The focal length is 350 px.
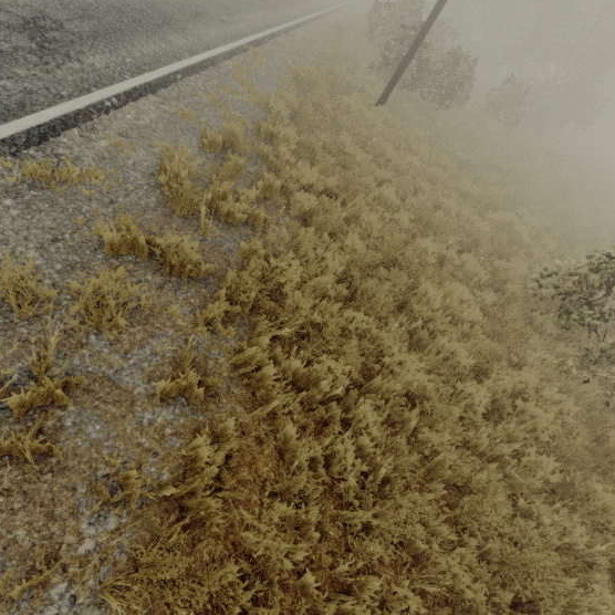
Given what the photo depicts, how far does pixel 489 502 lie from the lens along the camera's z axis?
3738 mm

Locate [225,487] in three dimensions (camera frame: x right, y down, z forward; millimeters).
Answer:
(-693, 1502, 2901)

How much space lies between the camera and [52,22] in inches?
253

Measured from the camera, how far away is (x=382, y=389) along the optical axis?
4.42 m

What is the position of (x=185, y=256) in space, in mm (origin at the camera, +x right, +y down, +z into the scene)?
(-1423, -593, 4057)

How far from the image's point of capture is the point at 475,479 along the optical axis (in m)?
4.27

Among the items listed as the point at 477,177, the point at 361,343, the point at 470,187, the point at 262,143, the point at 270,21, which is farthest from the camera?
the point at 270,21

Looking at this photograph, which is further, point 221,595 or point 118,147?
point 118,147

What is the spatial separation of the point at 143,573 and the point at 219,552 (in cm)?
63

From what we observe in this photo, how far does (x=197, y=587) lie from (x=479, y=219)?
32.4 ft

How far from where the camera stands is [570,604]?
3753mm

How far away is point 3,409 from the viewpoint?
2631 mm

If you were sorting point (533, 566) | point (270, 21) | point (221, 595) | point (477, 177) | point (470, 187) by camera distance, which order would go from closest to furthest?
point (221, 595) → point (533, 566) → point (470, 187) → point (477, 177) → point (270, 21)

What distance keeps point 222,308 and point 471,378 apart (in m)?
4.12

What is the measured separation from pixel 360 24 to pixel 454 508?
110 feet

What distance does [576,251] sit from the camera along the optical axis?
1193 cm

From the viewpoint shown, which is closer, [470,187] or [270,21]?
[470,187]

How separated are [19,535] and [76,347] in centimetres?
149

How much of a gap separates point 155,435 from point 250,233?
3.33 metres

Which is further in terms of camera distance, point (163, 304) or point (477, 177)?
point (477, 177)

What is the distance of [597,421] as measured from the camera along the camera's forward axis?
5.79 m

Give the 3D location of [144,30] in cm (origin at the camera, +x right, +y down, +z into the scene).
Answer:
(-379, -641, 818)
